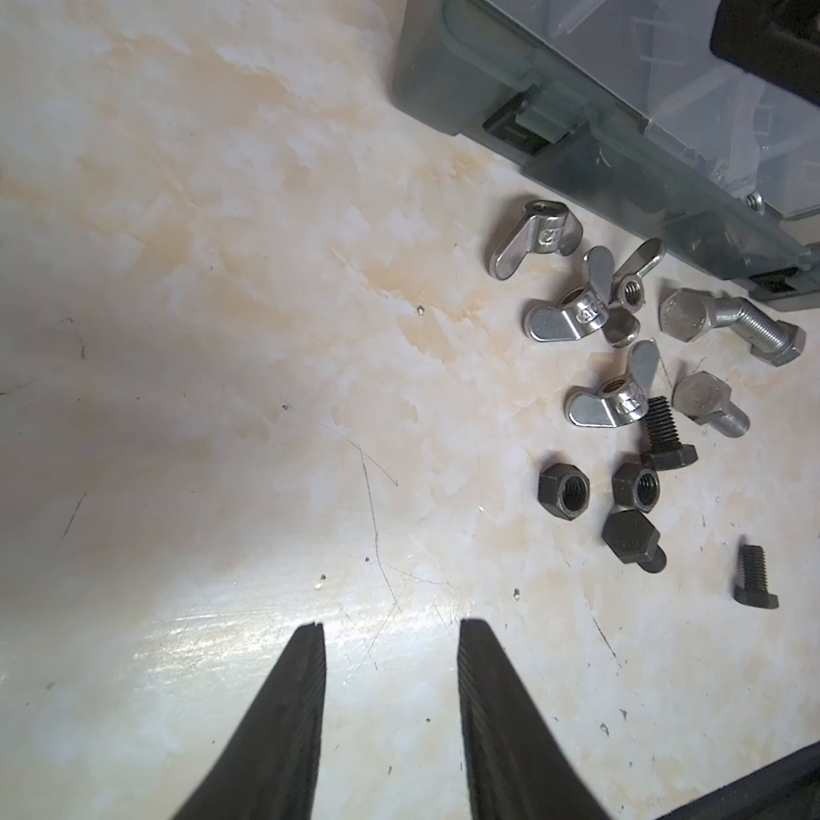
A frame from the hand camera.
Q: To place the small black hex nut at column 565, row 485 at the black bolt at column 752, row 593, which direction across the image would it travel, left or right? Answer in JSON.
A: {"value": "right"}
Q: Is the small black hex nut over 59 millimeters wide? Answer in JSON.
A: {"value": false}
